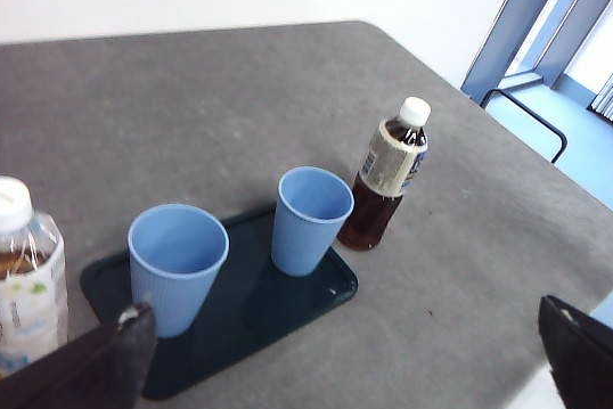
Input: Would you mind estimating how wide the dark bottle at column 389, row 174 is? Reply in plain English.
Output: A grasp on the dark bottle at column 389, row 174 requires a jaw opening of about 57 millimeters.
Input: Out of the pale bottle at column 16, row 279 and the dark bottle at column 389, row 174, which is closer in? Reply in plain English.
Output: Of the dark bottle at column 389, row 174 and the pale bottle at column 16, row 279, the one nearer the lens is the pale bottle.
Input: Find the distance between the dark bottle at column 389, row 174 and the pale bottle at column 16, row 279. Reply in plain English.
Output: The straight-line distance between the dark bottle at column 389, row 174 and the pale bottle at column 16, row 279 is 365 millimeters.
